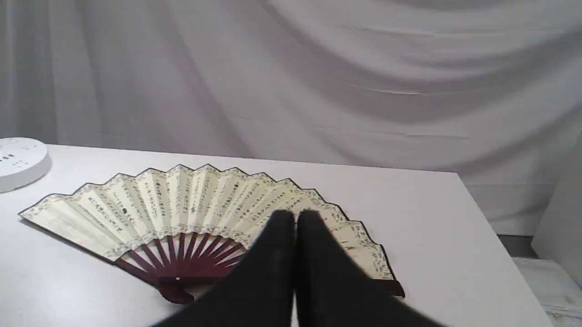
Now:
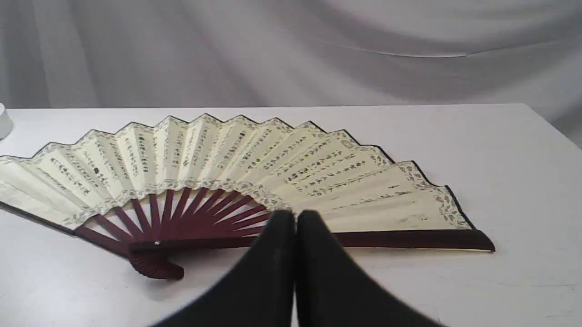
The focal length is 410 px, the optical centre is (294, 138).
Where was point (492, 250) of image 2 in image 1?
[403, 296]
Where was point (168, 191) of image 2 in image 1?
[181, 234]
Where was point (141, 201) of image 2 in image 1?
[161, 241]
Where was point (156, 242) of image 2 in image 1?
[177, 278]
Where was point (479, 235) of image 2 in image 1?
[397, 285]
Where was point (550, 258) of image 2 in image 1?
[440, 305]
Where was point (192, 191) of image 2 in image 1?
[198, 236]
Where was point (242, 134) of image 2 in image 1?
[236, 185]
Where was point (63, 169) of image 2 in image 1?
[100, 208]
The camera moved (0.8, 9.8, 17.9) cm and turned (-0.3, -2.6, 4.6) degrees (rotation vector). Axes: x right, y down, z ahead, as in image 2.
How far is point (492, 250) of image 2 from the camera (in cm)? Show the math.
In image 1: (403, 296)
Lens distortion: small
Without the rotation = (403, 296) rotated by (0.3, 2.6, -4.6) degrees = (435, 286)
Disparity in x = 435 − 492 = -57 px
Pixels from centre = 435 − 294 = 141 px
Depth = (focal length × move right − pixels from centre × move ahead) ÷ disparity = (410 × 0.8 − 141 × 17.9) ÷ (-57) = (328 − 2523.9) ÷ (-57) = -2195.9 ÷ (-57) = 38.5 cm
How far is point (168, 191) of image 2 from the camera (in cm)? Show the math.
In image 1: (181, 234)
Lens distortion: small
Without the rotation = (181, 234) rotated by (0.3, 2.6, -4.6) degrees = (209, 239)
Disparity in y = 239 − 191 = 48 px
Pixels from centre = 239 − 138 = 101 px
Depth = (focal length × move down − pixels from centre × move ahead) ÷ disparity = (410 × 9.8 − 101 × 17.9) ÷ 48 = (4018 − 1807.9) ÷ 48 = 2210.1 ÷ 48 = 46.0 cm
